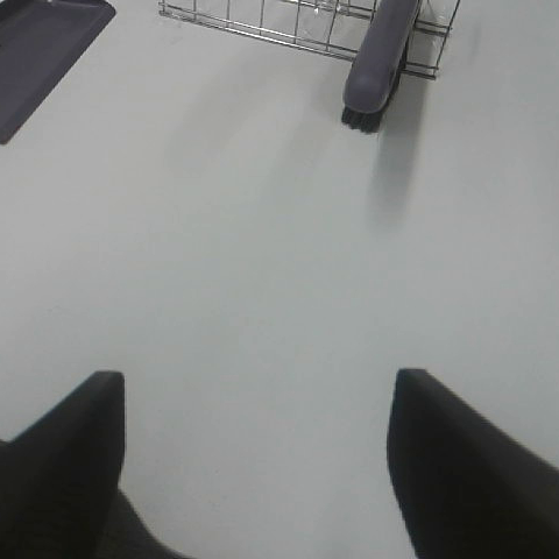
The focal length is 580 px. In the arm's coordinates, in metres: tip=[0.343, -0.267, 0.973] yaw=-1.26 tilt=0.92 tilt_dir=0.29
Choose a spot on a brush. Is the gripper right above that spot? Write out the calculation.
Brush: at (380, 64)
Going straight down, the gripper lands at: (234, 546)
Error right in the image ≈ 0.096 m
Error up in the image ≈ 0.293 m
Image right, in the arm's axes = (cos(yaw), sin(yaw)) = (cos(-1.26), sin(-1.26)) = (0.306, -0.952)
Image up, in the arm's axes = (-sin(yaw), cos(yaw)) = (0.952, 0.306)
Move = error right × image right + error up × image up = 0.096 × (0.306, -0.952) + 0.293 × (0.952, 0.306) = (0.308, -0.002) m
New position = tip + move = (0.343, -0.267) + (0.308, -0.002) = (0.651, -0.269) m
Distance to move = √(0.308² + (-0.002)²) = 0.308 m
Lined up (within 0.02 m)? 0.308 ≥ 0.02, so no
